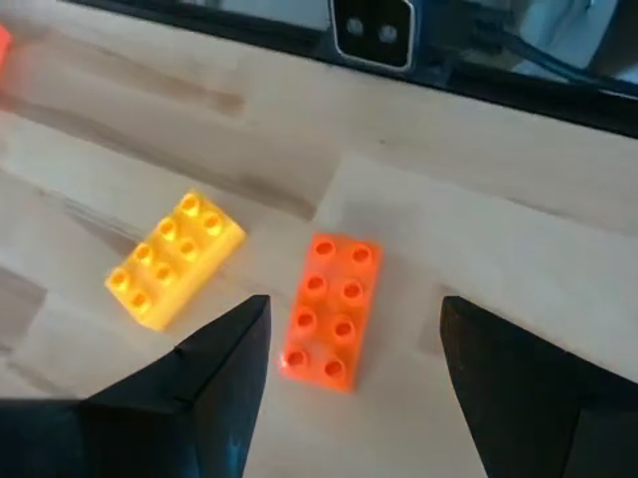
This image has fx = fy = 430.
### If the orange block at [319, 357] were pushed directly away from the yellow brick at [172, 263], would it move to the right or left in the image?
right

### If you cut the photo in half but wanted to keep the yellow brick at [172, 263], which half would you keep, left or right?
left

